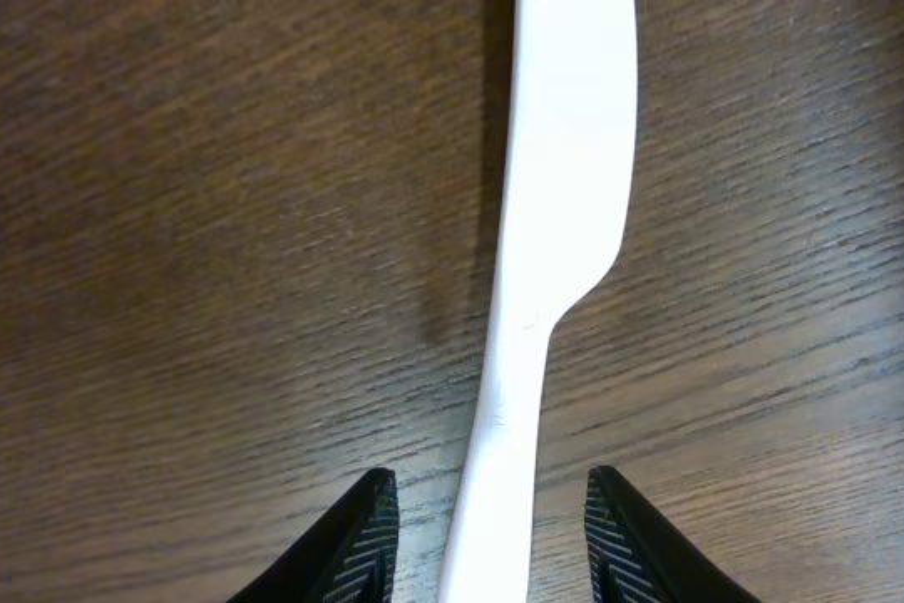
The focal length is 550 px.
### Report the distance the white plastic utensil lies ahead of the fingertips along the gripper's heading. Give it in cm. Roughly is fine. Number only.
3

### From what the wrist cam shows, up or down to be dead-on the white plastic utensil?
up

